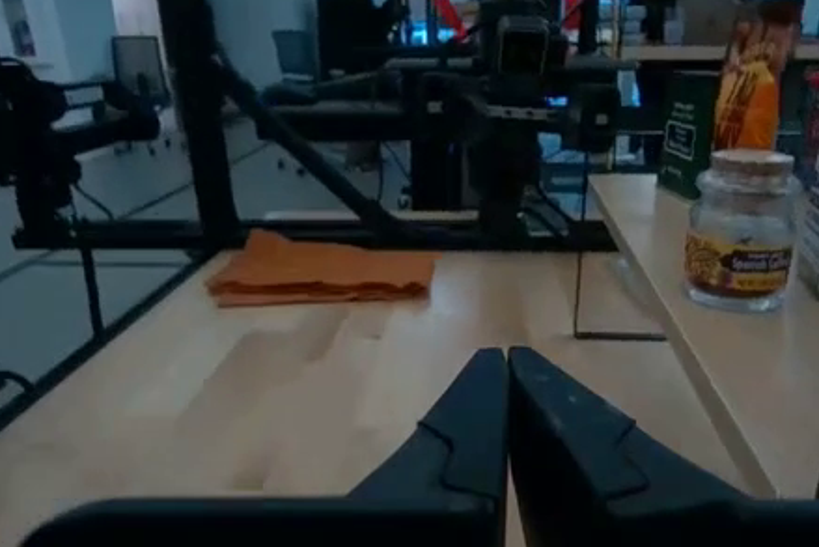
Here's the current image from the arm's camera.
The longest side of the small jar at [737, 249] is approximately 6.5cm.
